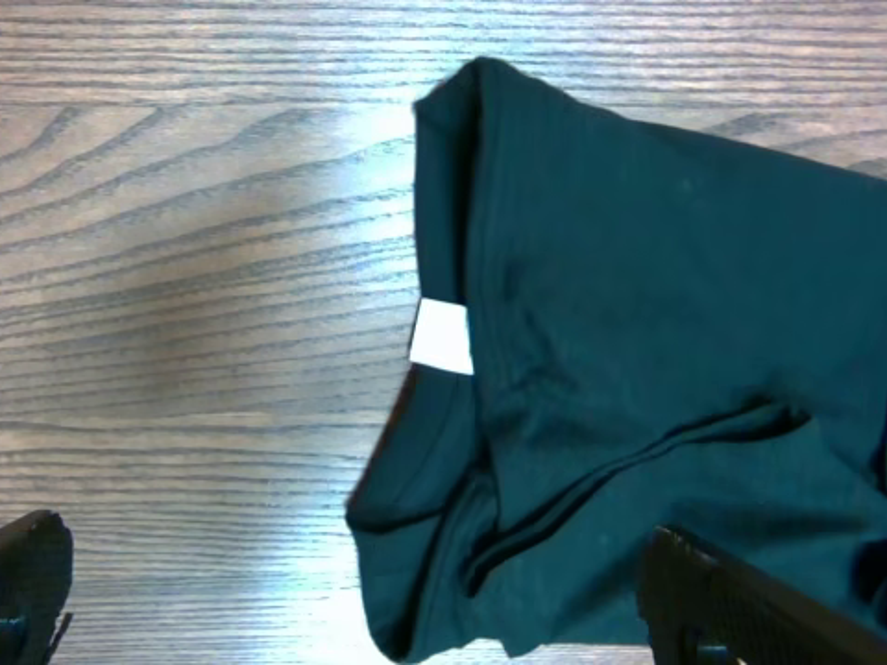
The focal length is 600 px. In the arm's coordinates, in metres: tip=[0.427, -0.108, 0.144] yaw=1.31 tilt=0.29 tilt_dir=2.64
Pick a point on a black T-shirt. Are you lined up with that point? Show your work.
Black T-shirt: at (692, 274)
Spot straight below the gripper: (330, 353)
Error right in the picture ≈ 0.143 m
Error up in the picture ≈ 0.033 m
Picture right, in the arm's axes = (cos(yaw), sin(yaw)) = (cos(1.31), sin(1.31)) = (0.258, 0.966)
Picture up, in the arm's axes = (-sin(yaw), cos(yaw)) = (-0.966, 0.258)
Move = error right × picture right + error up × picture up = 0.143 × (0.258, 0.966) + 0.033 × (-0.966, 0.258) = (0.005, 0.147) m
Goal = tip + move = (0.427, -0.108) + (0.005, 0.147) = (0.432, 0.039) m
Length of the move = √(0.005² + 0.147²) = 0.147 m
Lined up (within 0.02 m)? 0.147 ≥ 0.02, so no
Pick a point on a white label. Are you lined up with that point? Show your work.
White label: at (440, 351)
Spot straight below the gripper: (330, 353)
Error right in the picture ≈ 0.044 m
Error up in the picture ≈ 0.001 m
Picture right, in the arm's axes = (cos(yaw), sin(yaw)) = (cos(1.31), sin(1.31)) = (0.258, 0.966)
Picture up, in the arm's axes = (-sin(yaw), cos(yaw)) = (-0.966, 0.258)
Move = error right × picture right + error up × picture up = 0.044 × (0.258, 0.966) + 0.001 × (-0.966, 0.258) = (0.010, 0.043) m
Goal = tip + move = (0.427, -0.108) + (0.010, 0.043) = (0.437, -0.065) m
Length of the move = √(0.010² + 0.043²) = 0.044 m
Lined up (within 0.02 m)? 0.044 ≥ 0.02, so no
